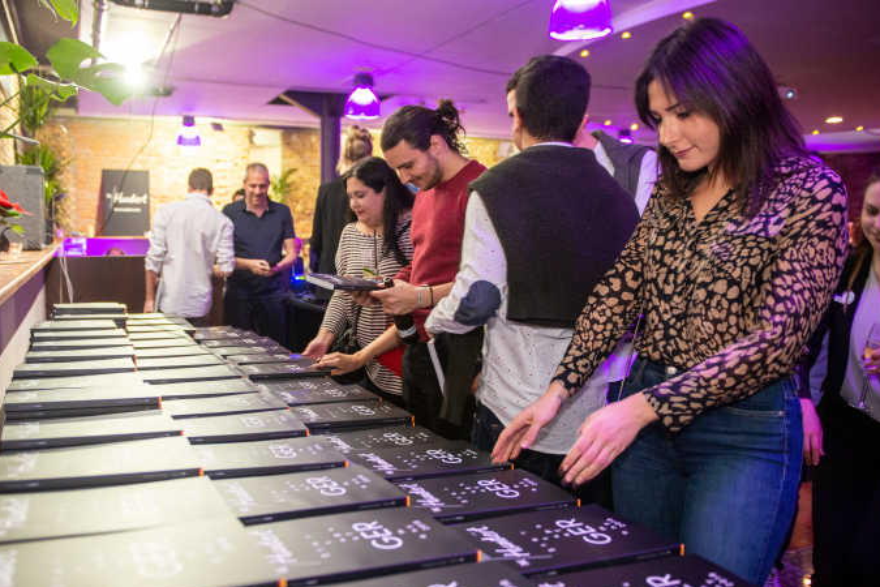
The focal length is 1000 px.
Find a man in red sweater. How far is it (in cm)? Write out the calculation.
Pixel: (432, 264)
Edges: (424, 107), (440, 433)
Size in the image = sqrt((440 - 424)^2 + (433 - 107)^2) = 326 px
Physical size ≈ 83.1 cm
Depth = focal length * physical size / size in the image = 1000 * 83.1 / 326 = 254.9 cm
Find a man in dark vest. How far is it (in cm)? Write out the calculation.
Pixel: (536, 256)
Edges: (516, 463), (559, 56)
Size in the image = sqrt((559 - 516)^2 + (463 - 56)^2) = 409 px
Physical size ≈ 86.0 cm
Depth = focal length * physical size / size in the image = 1000 * 86.0 / 409 = 210.3 cm
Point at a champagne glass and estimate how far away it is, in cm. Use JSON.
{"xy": [868, 350], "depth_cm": 247.0}
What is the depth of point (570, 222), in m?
2.09
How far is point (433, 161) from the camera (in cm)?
257.0
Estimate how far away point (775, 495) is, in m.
1.69
